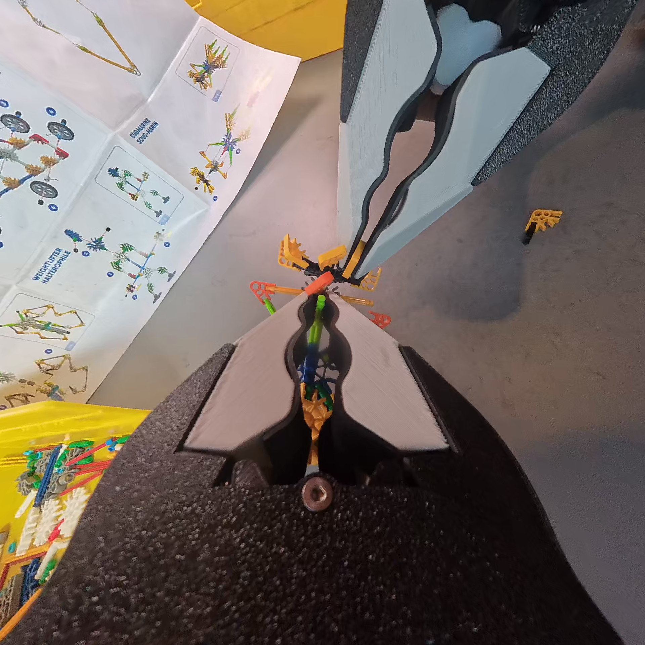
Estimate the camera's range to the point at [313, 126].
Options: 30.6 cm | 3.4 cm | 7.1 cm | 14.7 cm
30.6 cm
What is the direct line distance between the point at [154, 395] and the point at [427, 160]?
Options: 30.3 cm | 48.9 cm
30.3 cm
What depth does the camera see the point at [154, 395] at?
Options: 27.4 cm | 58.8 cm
27.4 cm
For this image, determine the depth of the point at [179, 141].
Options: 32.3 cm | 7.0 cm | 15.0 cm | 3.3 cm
32.3 cm
